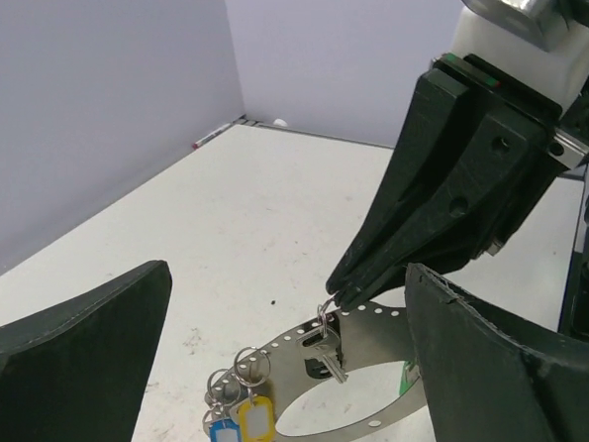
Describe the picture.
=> A black robot gripper reaches down to a key by a curved metal plate on a white table, with yellow and blue key tags nearby.
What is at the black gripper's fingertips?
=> The black gripper's fingertips are at the ring of a small silver key.
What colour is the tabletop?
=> The tabletop is white.
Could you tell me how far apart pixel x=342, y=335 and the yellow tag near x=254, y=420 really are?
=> 3.1 inches
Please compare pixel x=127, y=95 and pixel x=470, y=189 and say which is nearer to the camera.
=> pixel x=470, y=189
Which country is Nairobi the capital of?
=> Kenya
